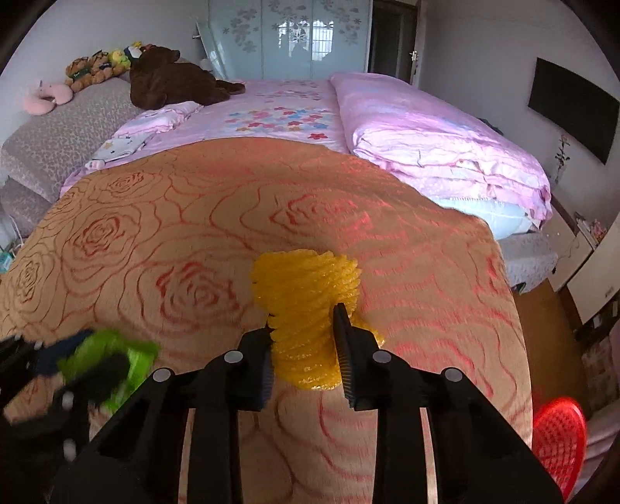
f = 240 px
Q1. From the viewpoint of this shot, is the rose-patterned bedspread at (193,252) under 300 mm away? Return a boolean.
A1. true

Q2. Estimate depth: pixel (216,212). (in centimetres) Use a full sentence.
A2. Pixel (216,212) has a depth from the camera of 19.5 cm.

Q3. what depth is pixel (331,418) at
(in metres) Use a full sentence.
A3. The depth of pixel (331,418) is 0.098 m.

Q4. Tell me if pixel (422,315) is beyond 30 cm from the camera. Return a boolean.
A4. false

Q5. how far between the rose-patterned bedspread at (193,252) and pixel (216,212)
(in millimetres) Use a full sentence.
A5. Taking depth into account, the rose-patterned bedspread at (193,252) and pixel (216,212) are 48 mm apart.

